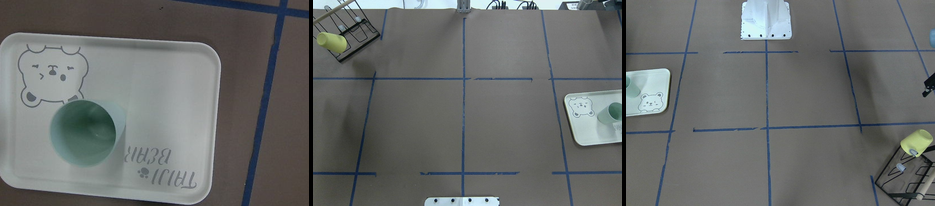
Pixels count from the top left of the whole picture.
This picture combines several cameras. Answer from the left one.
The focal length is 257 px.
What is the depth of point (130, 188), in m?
0.369
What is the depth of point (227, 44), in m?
0.348
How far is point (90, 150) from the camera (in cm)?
32.7
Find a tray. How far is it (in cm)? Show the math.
Pixel: (173, 92)
Opposite edges: (101, 196), (110, 38)
Size in pixels = √((110 - 101)² + (196 - 38)²) = 158 px
True size ≈ 22.3 cm
Distance from the camera = focal length × true size / size in pixels = 257 × 22.3 / 158 = 36.3 cm
